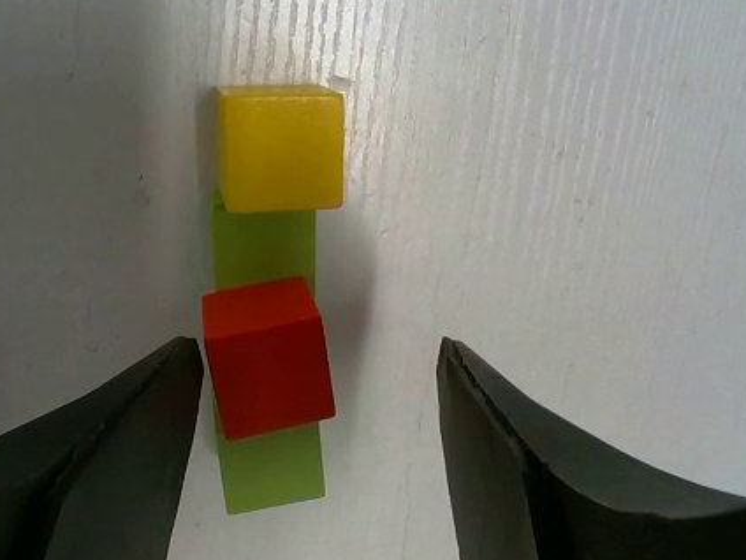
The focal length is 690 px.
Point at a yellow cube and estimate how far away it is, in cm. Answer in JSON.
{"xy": [278, 131], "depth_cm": 14.2}
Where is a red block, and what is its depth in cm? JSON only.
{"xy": [266, 346], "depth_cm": 14.4}
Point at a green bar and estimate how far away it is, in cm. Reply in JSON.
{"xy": [273, 469], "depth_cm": 16.9}
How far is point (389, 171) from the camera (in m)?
0.175
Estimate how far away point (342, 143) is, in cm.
14.6
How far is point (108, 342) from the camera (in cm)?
17.4
